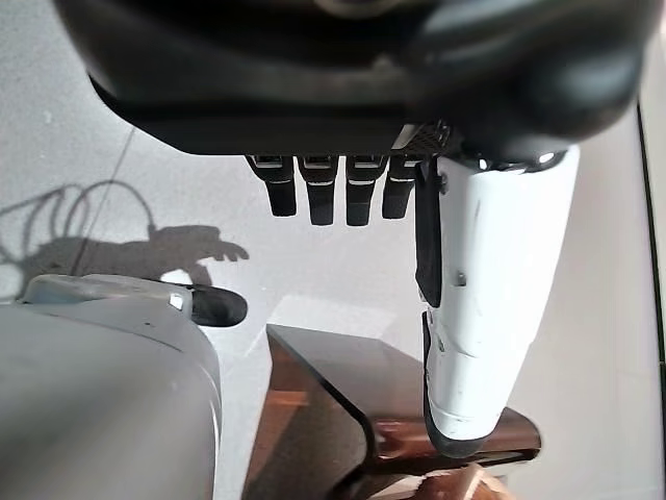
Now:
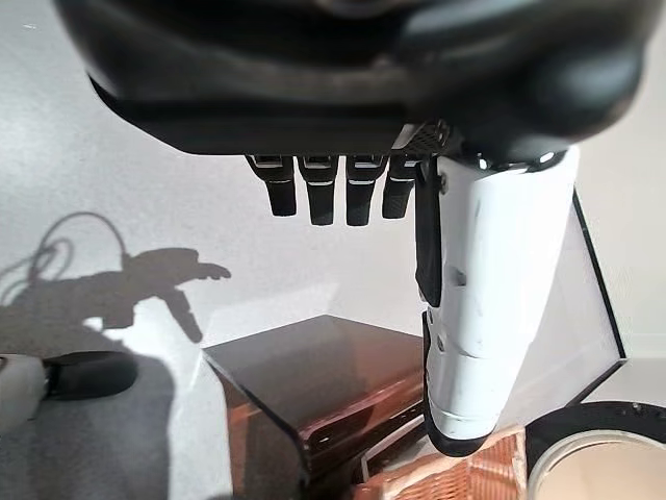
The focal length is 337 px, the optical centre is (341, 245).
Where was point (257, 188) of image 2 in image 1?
hidden
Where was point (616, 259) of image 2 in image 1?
out of view
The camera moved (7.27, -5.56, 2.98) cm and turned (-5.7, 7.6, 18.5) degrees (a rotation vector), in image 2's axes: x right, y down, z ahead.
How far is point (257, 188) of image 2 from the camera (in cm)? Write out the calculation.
In image 1: hidden, so can't triangulate
Depth by eye: about 69.0 cm
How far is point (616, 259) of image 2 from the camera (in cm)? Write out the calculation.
In image 1: out of view, so can't triangulate
Depth by eye: about 128.8 cm
